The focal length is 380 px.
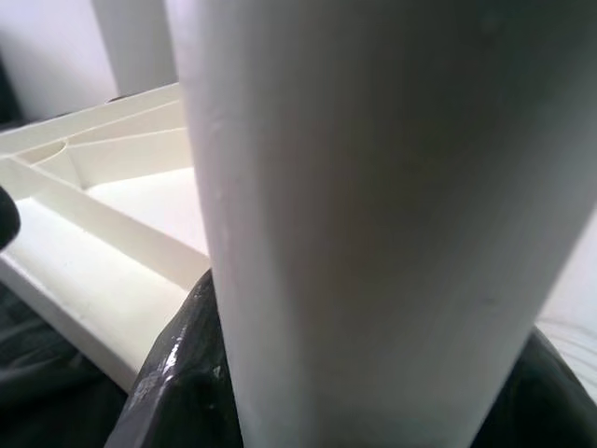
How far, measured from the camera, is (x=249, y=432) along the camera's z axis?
2.48 inches

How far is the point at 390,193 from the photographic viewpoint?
0.047 meters

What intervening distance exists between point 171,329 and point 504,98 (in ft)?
0.202

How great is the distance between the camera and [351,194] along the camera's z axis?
0.159 feet

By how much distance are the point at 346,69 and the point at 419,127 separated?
1.1cm

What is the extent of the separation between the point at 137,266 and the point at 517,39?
7.37 inches

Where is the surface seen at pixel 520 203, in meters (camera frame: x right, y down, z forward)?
(0.031, -0.002, 0.054)

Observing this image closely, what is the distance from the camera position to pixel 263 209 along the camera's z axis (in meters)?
0.055

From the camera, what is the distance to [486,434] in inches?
2.47

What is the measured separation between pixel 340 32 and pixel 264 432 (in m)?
0.060

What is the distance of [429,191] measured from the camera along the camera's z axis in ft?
0.155

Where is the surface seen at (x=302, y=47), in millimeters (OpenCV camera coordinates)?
(0, -20, 44)

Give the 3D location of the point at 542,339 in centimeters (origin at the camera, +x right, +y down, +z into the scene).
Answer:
(4.3, 2.1, 6.6)

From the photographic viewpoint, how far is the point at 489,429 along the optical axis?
0.063 metres

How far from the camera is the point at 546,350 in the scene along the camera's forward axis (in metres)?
0.064

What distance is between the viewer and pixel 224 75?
53 mm

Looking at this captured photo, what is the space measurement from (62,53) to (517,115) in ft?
3.445
